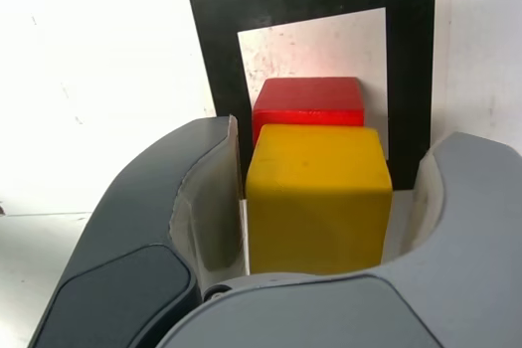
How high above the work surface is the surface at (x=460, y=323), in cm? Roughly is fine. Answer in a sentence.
It's 13 centimetres up.
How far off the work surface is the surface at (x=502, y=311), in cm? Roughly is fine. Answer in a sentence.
It's 13 centimetres up.
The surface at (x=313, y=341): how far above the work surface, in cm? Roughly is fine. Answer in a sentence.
Its height is 14 centimetres.
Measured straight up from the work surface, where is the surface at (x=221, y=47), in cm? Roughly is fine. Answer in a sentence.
It's 0 centimetres up.
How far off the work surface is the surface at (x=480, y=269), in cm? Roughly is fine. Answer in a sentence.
Its height is 12 centimetres.
